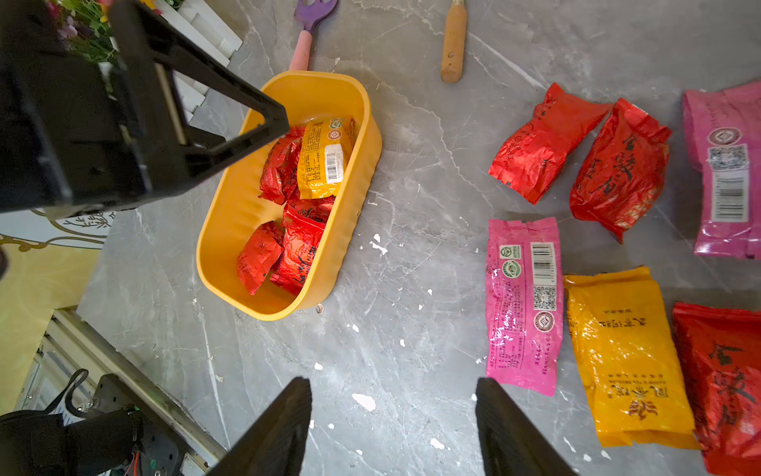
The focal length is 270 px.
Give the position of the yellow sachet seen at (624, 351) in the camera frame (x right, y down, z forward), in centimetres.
(16.3, 7.2, 18.4)
